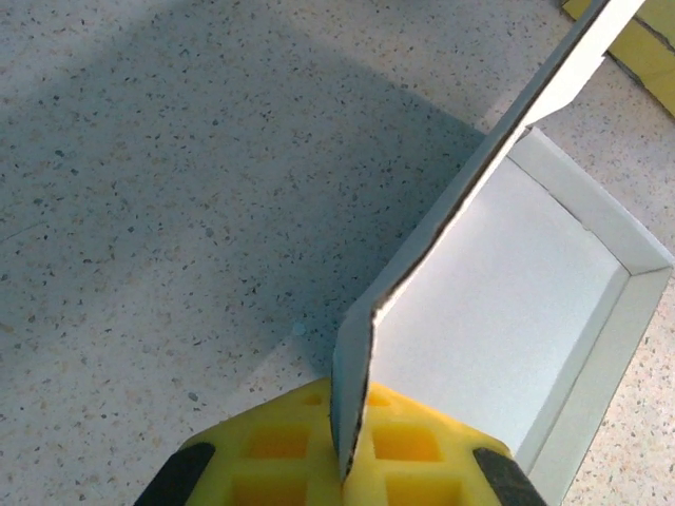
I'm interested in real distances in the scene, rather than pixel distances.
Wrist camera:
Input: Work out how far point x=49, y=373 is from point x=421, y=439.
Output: The real-world distance between point x=49, y=373 and point x=421, y=439 is approximately 198 millimeters.
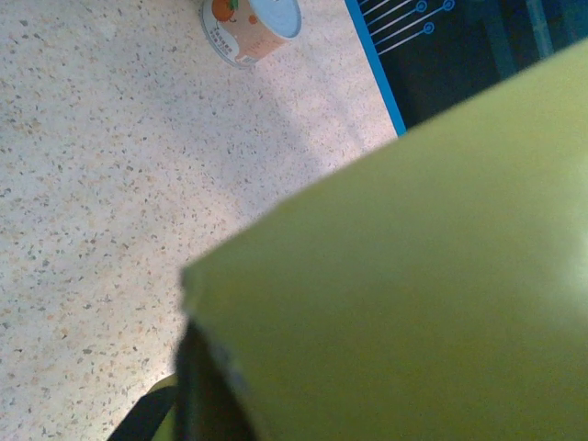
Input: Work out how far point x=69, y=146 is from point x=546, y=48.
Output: The real-world distance between point x=69, y=146 and point x=546, y=48 is approximately 657 millimeters.
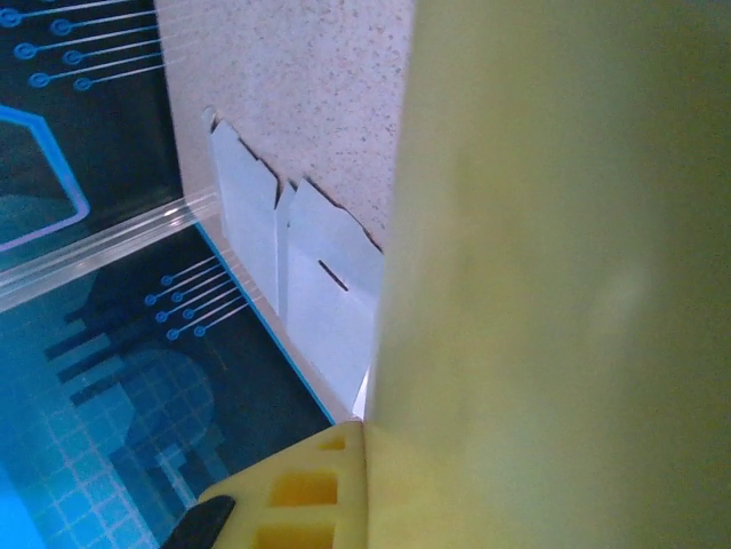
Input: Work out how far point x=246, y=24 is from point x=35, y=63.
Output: The real-world distance between point x=246, y=24 and point x=35, y=63 is approximately 286 millimeters.
